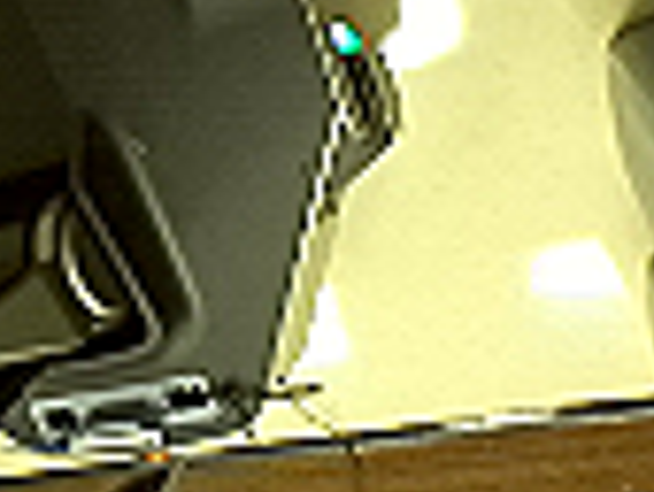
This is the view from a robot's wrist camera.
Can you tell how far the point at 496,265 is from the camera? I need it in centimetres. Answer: Roughly 93.0 cm from the viewpoint.
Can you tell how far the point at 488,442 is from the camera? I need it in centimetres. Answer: Around 111.6 cm.
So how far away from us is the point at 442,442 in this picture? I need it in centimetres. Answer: That's 113.4 cm.
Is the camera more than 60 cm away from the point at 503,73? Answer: Yep
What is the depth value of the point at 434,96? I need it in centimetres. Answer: Roughly 81.9 cm from the viewpoint.
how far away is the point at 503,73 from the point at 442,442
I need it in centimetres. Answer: About 61.3 cm, straight-line.
